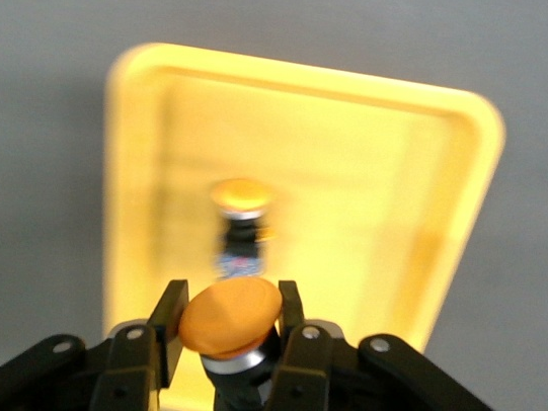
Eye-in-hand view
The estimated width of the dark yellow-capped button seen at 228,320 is 38 mm.
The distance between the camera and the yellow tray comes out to 302 mm.
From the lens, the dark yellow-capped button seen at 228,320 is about 133 mm away.
